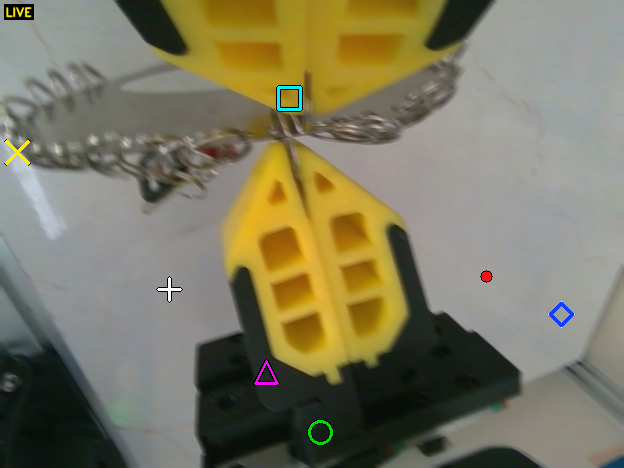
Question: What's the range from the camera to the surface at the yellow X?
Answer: 23.9 cm from the camera.

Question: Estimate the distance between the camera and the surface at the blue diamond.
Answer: Approximately 57.4 cm.

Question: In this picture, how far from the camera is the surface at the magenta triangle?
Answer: About 10.1 cm from the camera.

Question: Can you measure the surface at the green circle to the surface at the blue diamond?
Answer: approx 60.5 cm

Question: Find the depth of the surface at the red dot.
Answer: 46.5 cm.

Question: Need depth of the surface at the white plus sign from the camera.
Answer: 32.5 cm, roughly.

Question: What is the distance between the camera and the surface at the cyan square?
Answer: 8.3 cm or so.

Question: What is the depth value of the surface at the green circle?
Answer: The depth is 10.4 cm.

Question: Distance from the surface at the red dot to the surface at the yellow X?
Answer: Estimated: 47.0 cm.

